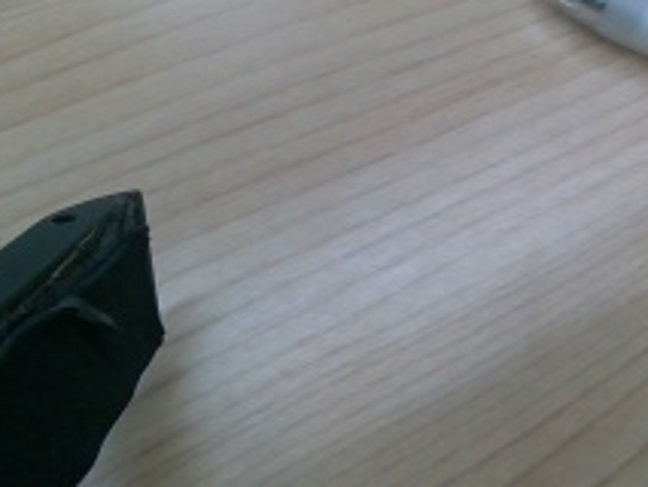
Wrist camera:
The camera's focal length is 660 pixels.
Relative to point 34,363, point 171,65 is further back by 6.5 centimetres.
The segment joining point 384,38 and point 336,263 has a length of 5.2 centimetres.
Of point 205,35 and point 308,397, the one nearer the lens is point 308,397.
